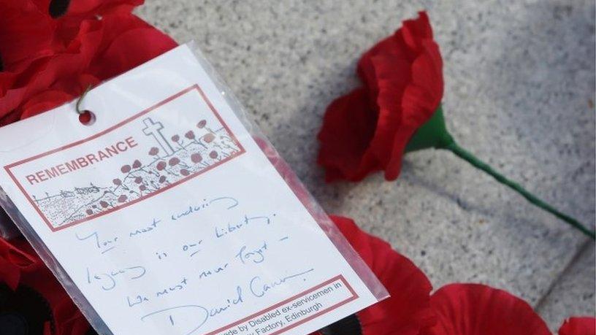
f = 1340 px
- How much is the width of the remembrance card seen at column 172, row 222? Report lengths in cm. Reply in plain English.
- The remembrance card seen at column 172, row 222 measures 9.3 cm across.
- Give the depth of the clear plastic sleeve seen at column 104, row 118 relative to the camera. Report lengths in cm. Reply in plain English.
- The image puts the clear plastic sleeve seen at column 104, row 118 at a depth of 49.1 cm.
- What is the longest dimension of the remembrance card seen at column 172, row 222? Report lengths in cm. Reply in plain English.
- The longest measurement of the remembrance card seen at column 172, row 222 is around 13.1 cm.
- Compute the depth of the loose poppy seen at column 384, row 106 in camera coordinates. Report lengths in cm. Reply in plain English.
- Seen from the camera, the loose poppy seen at column 384, row 106 lies at a depth of 57.2 cm.
